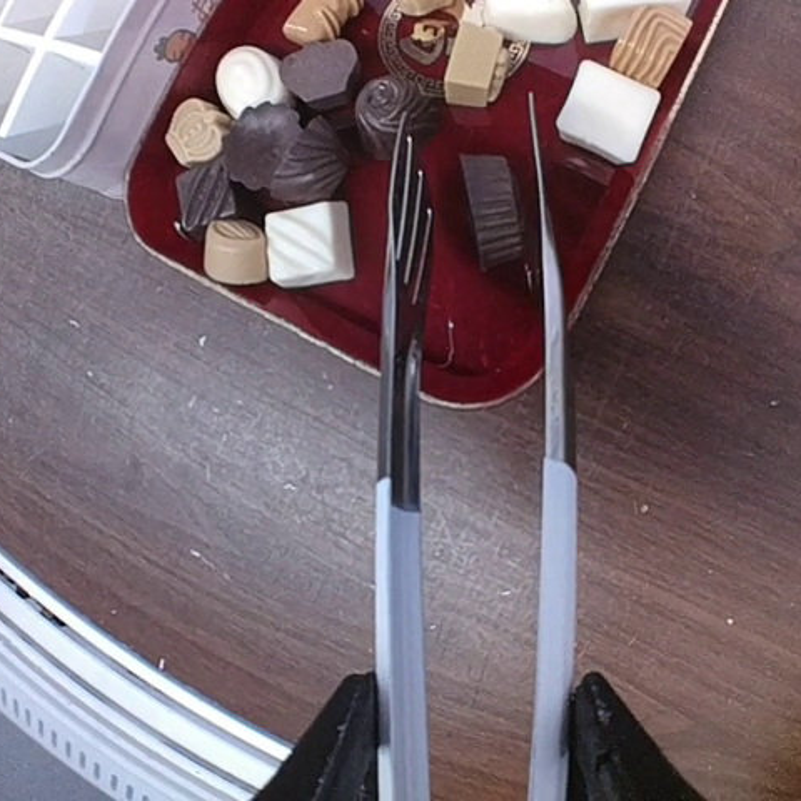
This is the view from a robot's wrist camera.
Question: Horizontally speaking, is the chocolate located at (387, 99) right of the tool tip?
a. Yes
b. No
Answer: b. No

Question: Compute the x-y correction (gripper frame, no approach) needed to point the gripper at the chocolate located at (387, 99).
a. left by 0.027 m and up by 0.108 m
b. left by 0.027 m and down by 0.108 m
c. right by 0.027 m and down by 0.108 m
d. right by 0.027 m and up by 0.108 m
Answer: a. left by 0.027 m and up by 0.108 m

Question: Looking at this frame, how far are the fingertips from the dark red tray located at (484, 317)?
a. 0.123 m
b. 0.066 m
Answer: a. 0.123 m

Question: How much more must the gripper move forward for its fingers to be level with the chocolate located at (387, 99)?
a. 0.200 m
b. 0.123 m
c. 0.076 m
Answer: b. 0.123 m

